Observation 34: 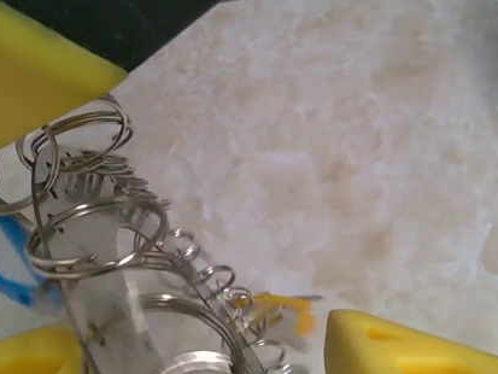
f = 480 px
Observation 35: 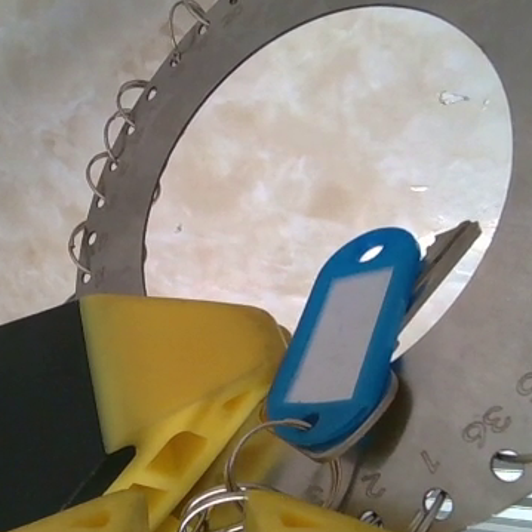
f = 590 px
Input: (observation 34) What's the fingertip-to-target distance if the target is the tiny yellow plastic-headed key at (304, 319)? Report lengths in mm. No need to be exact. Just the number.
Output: 230
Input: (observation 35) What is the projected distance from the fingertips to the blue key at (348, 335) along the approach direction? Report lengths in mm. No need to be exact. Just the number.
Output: 16
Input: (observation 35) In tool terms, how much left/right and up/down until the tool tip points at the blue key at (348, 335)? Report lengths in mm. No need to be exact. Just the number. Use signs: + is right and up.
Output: +25, +24
